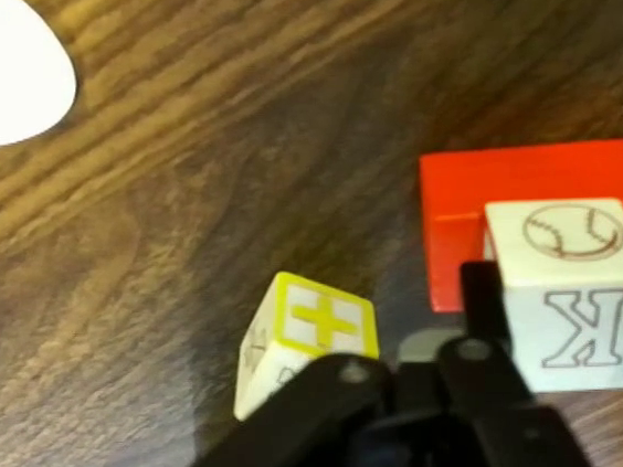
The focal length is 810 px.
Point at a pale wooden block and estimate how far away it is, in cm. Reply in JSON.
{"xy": [582, 346], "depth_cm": 16.1}
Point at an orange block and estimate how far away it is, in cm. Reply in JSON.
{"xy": [552, 171], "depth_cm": 19.0}
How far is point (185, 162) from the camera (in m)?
0.200
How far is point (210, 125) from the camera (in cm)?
19.5
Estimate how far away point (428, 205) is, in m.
0.184
